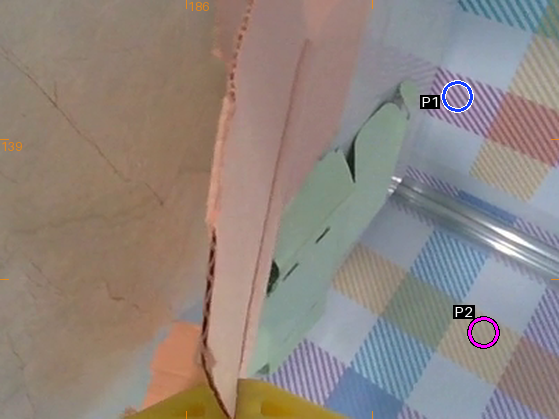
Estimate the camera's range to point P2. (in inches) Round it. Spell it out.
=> thirty-two inches
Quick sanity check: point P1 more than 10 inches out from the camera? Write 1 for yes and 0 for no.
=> 1
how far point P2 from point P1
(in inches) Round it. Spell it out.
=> thirteen inches
